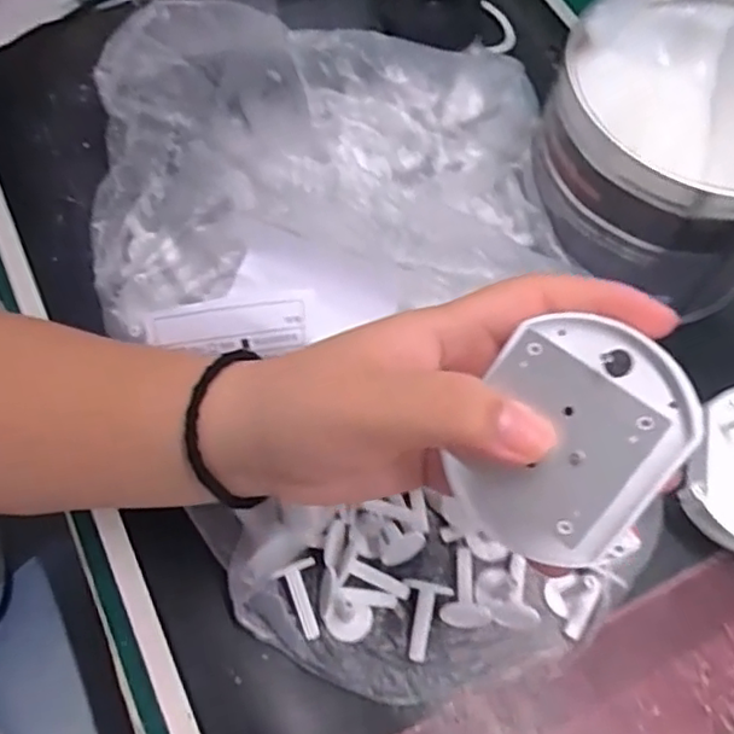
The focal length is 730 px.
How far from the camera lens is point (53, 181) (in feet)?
1.387

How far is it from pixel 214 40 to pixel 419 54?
0.105 meters

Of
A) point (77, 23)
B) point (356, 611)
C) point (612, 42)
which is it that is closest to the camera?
point (356, 611)

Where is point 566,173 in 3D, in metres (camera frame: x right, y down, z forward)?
(0.091, -0.088, 0.341)

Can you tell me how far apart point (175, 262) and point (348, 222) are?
88 mm

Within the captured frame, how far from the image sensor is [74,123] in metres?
0.430

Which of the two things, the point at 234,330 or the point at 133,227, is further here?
the point at 133,227

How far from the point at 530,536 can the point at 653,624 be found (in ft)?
0.475

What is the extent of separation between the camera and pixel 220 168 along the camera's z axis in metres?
0.384

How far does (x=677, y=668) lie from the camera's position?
1.013ft

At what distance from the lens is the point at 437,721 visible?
29.4cm

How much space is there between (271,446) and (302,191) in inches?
5.91

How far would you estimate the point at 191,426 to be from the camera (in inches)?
9.55

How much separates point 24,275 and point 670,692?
1.202 feet

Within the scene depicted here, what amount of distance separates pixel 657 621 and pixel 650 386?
162mm

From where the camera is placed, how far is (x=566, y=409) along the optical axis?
195 mm

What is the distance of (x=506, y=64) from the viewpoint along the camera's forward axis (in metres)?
0.399

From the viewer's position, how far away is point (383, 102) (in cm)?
36.8

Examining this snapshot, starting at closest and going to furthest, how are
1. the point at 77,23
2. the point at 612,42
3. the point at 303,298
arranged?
1. the point at 303,298
2. the point at 612,42
3. the point at 77,23

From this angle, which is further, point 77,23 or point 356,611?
point 77,23

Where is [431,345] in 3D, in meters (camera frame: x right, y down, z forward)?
(0.019, -0.006, 0.224)

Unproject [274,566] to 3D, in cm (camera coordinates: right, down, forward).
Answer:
(-3.9, 8.4, 30.4)

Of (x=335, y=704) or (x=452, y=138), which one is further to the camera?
(x=452, y=138)
